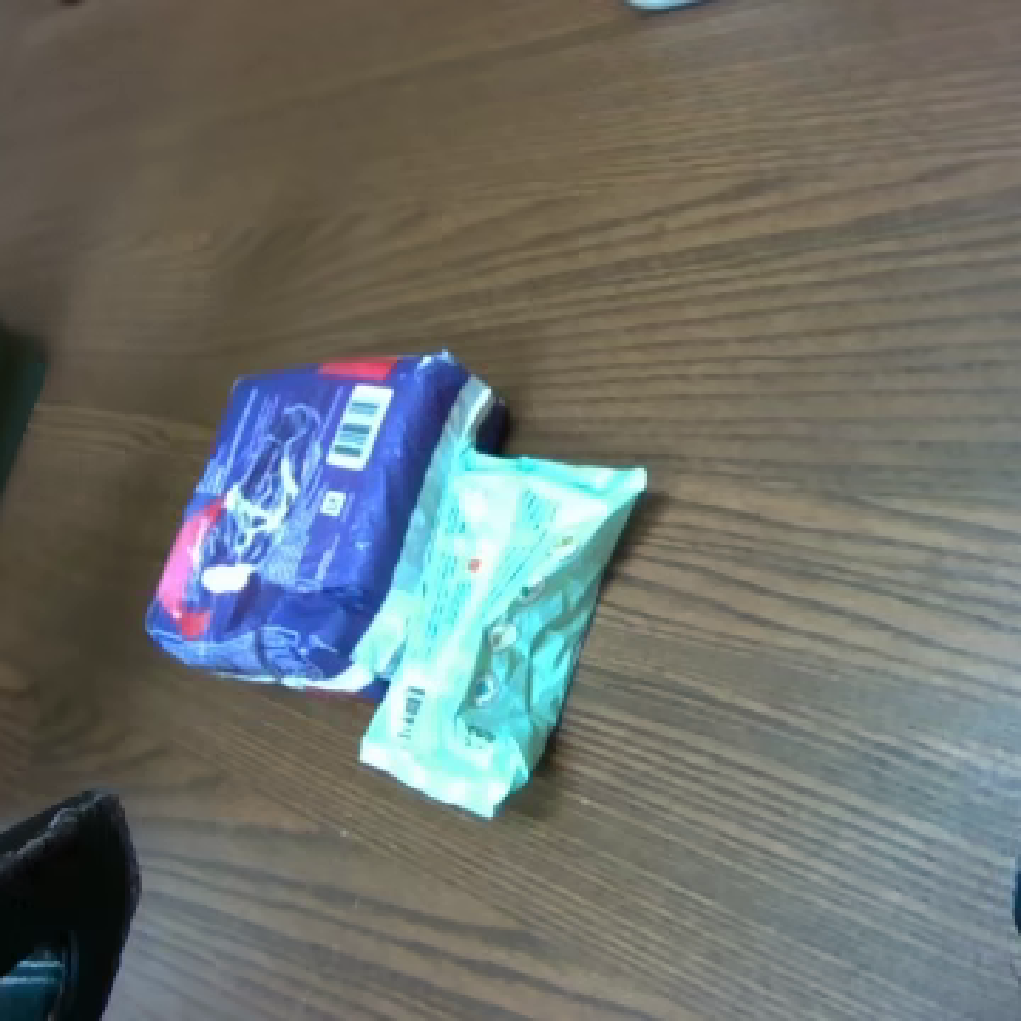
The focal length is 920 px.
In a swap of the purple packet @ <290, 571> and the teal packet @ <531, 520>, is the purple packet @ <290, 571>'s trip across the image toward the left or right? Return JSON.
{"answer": "right"}
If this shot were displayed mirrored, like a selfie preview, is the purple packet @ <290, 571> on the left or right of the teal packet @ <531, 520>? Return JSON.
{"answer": "right"}
